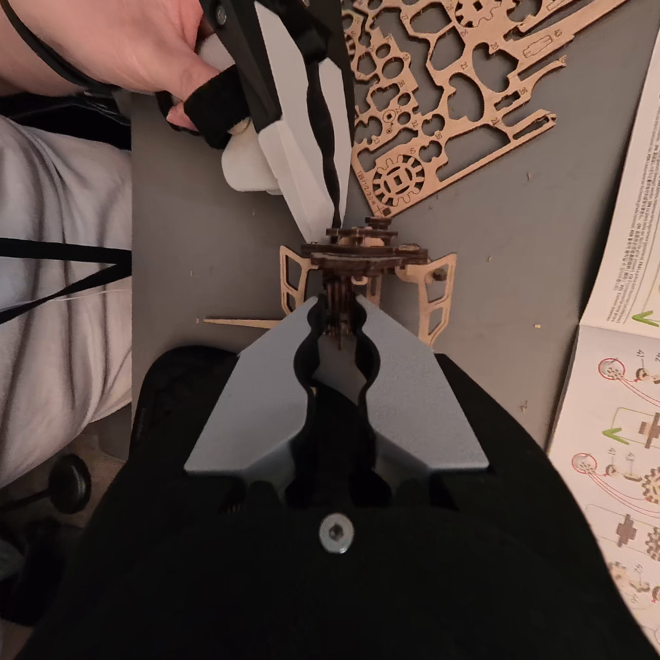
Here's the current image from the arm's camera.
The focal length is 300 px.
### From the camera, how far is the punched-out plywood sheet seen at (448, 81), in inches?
approximately 6.4 in

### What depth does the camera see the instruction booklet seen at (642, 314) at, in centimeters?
approximately 13.0 cm

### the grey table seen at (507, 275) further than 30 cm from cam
no

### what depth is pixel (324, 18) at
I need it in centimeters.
approximately 14.2 cm

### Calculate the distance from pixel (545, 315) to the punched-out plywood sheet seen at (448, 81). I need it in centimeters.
approximately 13.8 cm

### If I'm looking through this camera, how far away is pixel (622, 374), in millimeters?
approximately 133 mm

